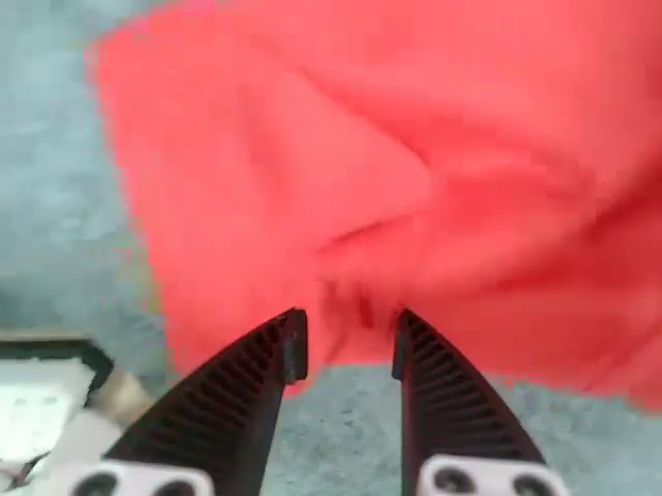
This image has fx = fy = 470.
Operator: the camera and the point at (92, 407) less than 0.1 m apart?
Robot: No
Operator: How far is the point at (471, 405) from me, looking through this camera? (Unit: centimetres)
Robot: I'd estimate 9.4 cm.
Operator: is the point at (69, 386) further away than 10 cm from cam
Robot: Yes
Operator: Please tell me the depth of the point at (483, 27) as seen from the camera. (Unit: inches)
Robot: The depth is 4.8 in.
